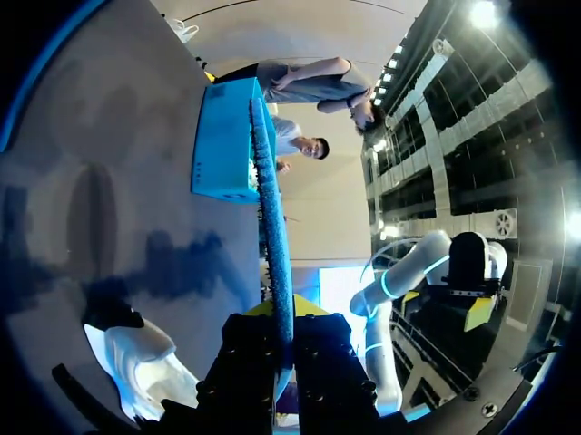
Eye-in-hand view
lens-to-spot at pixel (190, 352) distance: 0.32 meters
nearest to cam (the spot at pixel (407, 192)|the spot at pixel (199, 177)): The spot at pixel (199, 177)
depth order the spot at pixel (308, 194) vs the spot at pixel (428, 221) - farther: The spot at pixel (428, 221)
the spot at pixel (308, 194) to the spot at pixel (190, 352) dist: 2.35 meters
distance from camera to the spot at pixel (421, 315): 3.83 meters
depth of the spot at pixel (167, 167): 0.30 meters
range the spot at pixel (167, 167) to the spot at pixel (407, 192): 6.02 meters
